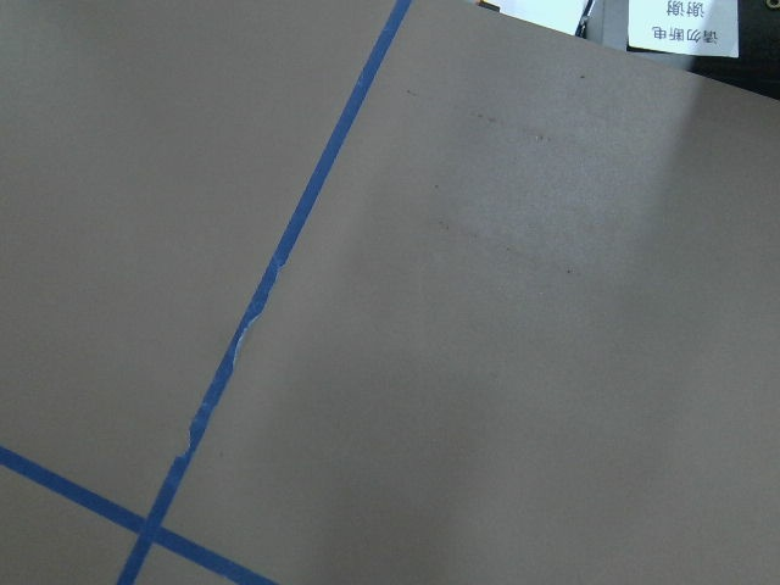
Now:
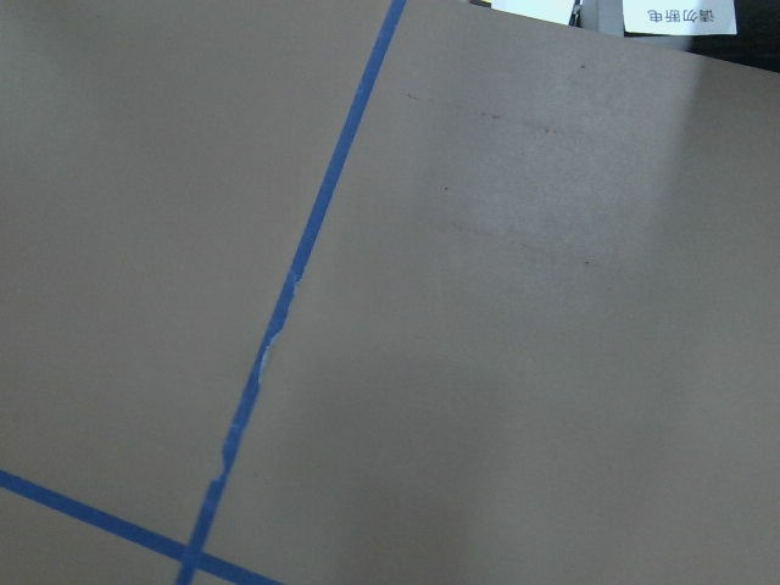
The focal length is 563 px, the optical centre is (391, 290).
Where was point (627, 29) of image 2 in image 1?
[630, 44]
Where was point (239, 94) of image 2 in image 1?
[239, 76]
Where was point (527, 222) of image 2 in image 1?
[513, 226]
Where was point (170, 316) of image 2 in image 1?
[150, 290]
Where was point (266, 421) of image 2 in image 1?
[236, 402]
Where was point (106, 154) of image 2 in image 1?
[103, 124]
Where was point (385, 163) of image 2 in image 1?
[378, 157]
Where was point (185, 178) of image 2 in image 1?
[179, 155]
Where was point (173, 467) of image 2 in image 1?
[140, 440]
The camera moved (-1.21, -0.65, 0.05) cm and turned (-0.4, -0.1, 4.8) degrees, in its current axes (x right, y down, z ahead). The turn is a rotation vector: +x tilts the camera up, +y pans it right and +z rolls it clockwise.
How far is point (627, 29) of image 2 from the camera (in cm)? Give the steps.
Match in image 1: (630, 44)
Lens distortion: small
Without the rotation = (630, 44) rotated by (0.4, 0.1, -4.8) degrees = (610, 20)
Disparity in x = 610 - 627 = -17 px
Pixels from centre = 610 - 391 = 219 px
Depth = (focal length × move right - pixels from centre × move ahead) / disparity = (563 × (-1.21) - 219 × 0.05) / (-17) = (-681.23 - 10.95) / (-17) = -692.18 / (-17) = 40.7 cm
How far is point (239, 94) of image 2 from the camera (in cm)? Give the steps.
Match in image 1: (239, 76)
Lens distortion: small
Without the rotation = (239, 76) rotated by (0.4, 0.1, -4.8) degrees = (222, 85)
Disparity in x = 222 - 239 = -17 px
Pixels from centre = 222 - 391 = -169 px
Depth = (focal length × move right - pixels from centre × move ahead) / disparity = (563 × (-1.21) - (-169) × 0.05) / (-17) = (-681.23 - (-8.45)) / (-17) = -672.78 / (-17) = 39.6 cm
